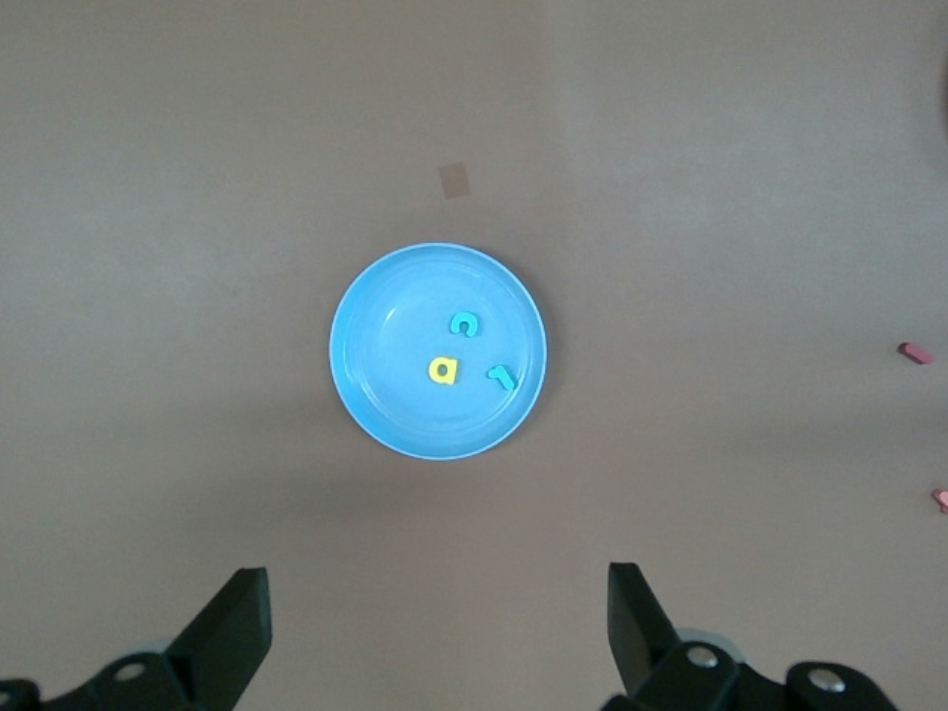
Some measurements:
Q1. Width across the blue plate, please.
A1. About 19.5 centimetres.

